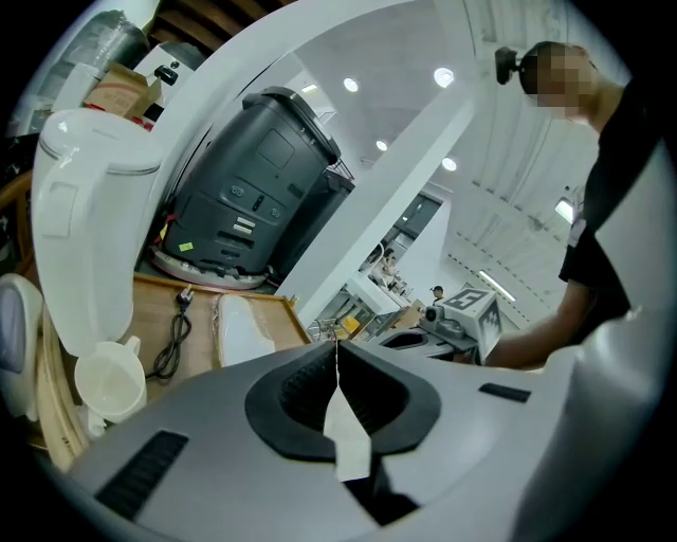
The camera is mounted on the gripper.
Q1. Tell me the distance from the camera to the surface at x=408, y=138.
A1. Looks like 755 mm.

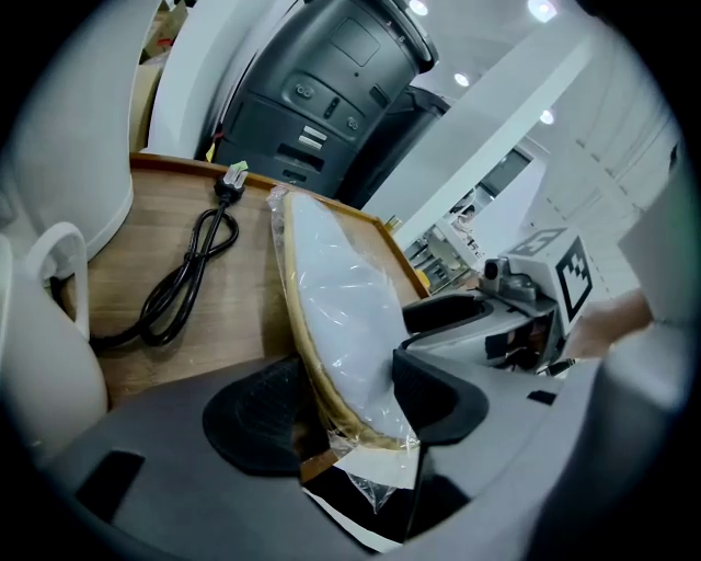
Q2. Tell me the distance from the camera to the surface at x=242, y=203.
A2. Looks like 162 mm.

